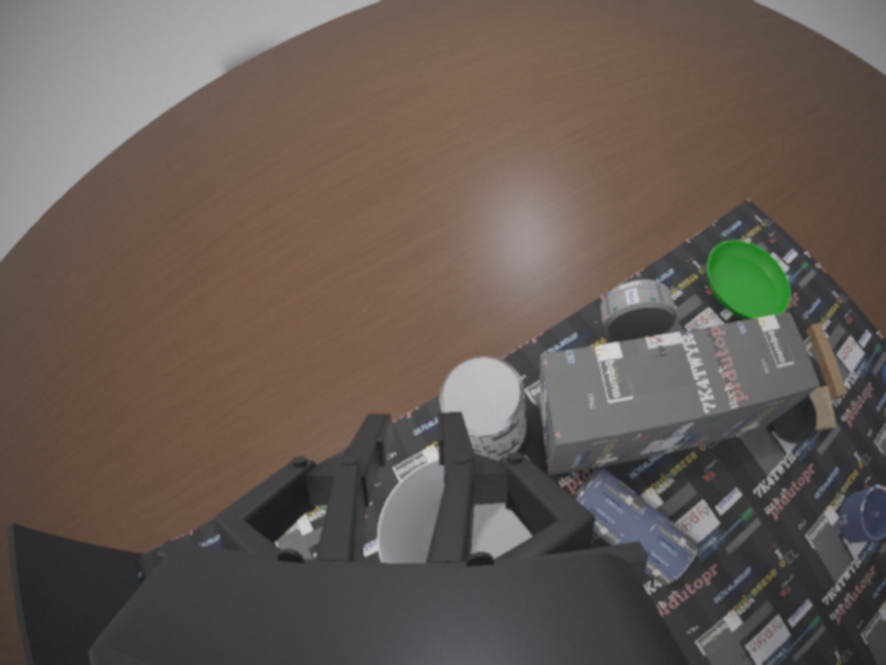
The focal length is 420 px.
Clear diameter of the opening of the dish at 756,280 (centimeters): 12.4 centimetres
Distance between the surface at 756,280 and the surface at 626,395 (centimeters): 34.2 centimetres
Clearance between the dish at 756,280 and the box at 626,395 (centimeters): 5.9 centimetres
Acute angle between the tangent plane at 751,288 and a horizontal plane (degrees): 0°
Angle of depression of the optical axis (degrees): 58°
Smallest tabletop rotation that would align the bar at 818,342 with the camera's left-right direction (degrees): 88°
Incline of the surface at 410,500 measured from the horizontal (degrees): 85°
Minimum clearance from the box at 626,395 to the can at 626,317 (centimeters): 5.2 centimetres
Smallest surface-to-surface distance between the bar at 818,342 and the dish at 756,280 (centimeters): 4.7 centimetres
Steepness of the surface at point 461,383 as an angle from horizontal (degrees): 0°
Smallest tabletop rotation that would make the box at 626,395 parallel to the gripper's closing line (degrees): 1°
